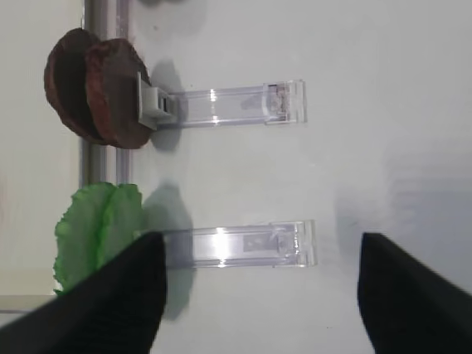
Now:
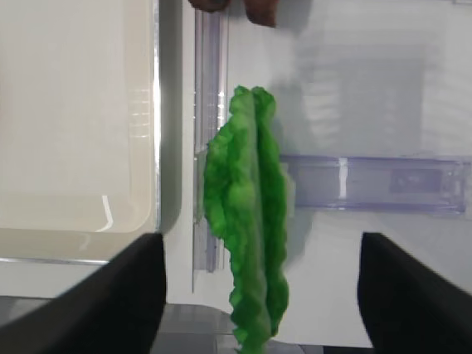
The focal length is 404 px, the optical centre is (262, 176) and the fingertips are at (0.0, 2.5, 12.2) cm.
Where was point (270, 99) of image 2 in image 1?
[135, 190]
